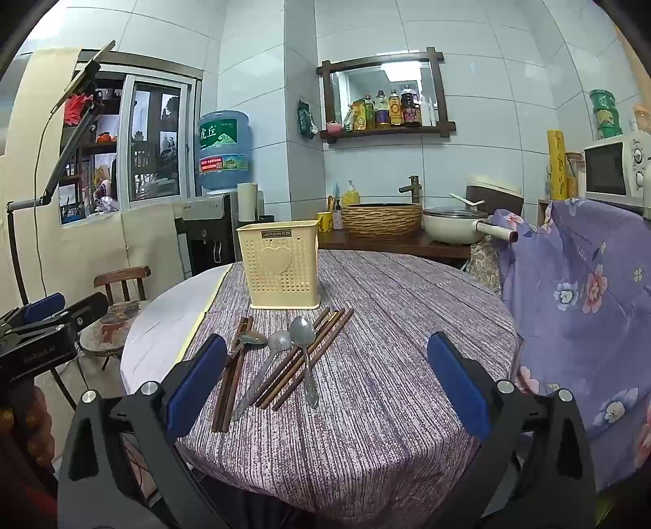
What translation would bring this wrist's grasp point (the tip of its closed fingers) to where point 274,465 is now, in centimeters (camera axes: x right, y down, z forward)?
(-4.4, 13.1, 2.5)

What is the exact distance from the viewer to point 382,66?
1119 millimetres

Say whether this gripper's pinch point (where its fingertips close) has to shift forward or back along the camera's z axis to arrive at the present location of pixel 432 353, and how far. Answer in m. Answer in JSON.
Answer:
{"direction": "back", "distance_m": 0.027}

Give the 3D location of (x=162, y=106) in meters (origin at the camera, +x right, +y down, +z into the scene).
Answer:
(-0.871, -0.833, 0.920)

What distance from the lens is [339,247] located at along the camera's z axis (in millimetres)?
1046

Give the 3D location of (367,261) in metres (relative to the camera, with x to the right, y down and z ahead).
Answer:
(0.124, -0.004, 0.739)

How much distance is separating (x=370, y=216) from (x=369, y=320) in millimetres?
660

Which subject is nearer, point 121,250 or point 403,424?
point 403,424

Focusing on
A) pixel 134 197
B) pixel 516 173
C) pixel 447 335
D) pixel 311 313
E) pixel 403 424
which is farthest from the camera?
pixel 516 173

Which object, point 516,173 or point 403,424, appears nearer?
point 403,424

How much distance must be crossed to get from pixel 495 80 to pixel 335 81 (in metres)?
0.980

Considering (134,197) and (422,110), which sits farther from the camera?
(422,110)

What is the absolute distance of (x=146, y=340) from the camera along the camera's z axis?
0.334 metres

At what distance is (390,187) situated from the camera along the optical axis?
1.330 m

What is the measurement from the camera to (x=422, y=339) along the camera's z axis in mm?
330

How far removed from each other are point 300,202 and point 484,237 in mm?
875

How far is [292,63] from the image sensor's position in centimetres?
101.6

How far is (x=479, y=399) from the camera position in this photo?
6.1 centimetres

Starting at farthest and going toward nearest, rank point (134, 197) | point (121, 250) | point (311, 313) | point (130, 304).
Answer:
1. point (134, 197)
2. point (121, 250)
3. point (130, 304)
4. point (311, 313)

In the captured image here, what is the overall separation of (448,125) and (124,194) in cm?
160.9

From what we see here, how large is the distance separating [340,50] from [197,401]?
5.906 ft

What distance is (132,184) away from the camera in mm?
867

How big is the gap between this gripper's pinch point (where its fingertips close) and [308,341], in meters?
0.214

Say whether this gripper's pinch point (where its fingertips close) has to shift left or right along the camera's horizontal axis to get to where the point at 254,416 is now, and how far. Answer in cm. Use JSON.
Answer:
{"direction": "left", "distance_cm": 7.4}

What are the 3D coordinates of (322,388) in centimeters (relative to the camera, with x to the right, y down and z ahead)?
(-0.4, 14.0, 25.4)

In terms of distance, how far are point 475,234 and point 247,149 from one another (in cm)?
109.1

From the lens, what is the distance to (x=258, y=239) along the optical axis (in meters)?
0.421
